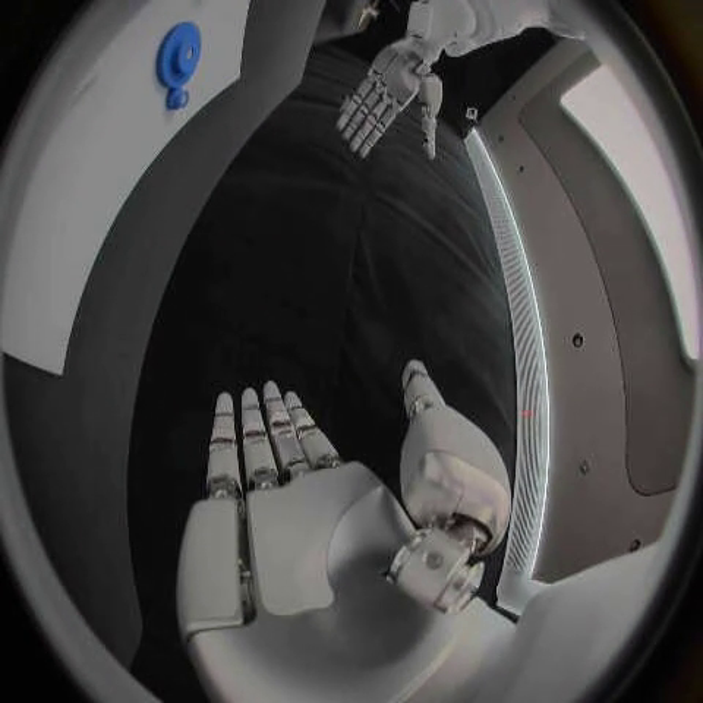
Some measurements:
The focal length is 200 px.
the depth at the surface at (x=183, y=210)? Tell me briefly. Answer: I'd estimate 199mm.
